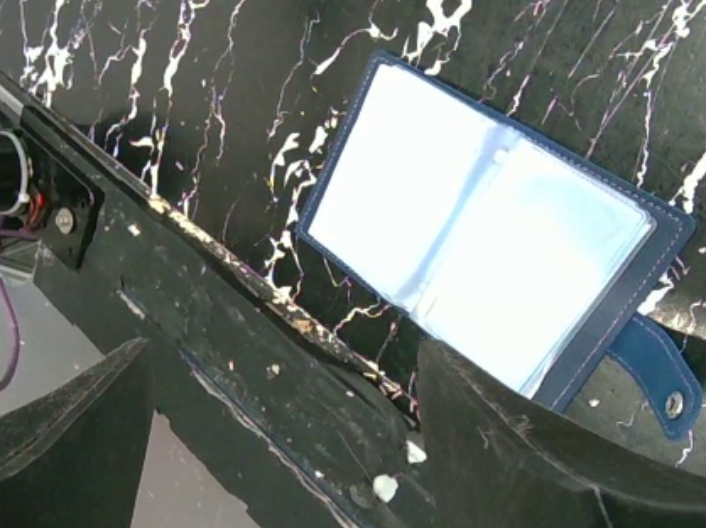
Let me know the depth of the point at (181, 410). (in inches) Approximately 17.1 in.
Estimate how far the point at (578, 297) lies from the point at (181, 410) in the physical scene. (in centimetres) Approximately 27.4 cm.
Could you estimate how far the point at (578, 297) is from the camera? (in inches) Approximately 10.7 in.
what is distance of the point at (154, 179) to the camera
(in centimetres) Approximately 42.5 cm.
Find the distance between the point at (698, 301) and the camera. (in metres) Approximately 0.257 m.
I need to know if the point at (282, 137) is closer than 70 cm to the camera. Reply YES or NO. YES.
